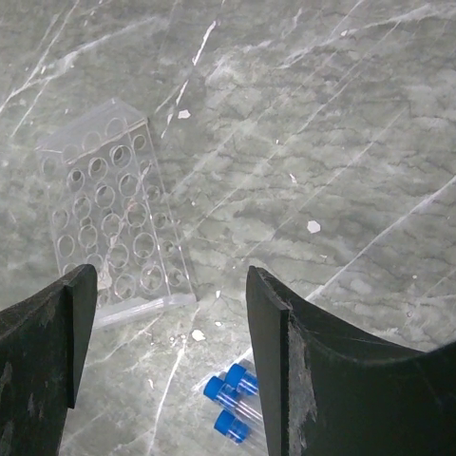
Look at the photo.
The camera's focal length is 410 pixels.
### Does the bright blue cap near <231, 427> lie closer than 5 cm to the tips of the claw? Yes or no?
No.

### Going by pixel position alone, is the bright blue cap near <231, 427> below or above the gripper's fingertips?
Below.

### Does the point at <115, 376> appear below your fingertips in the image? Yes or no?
Yes.

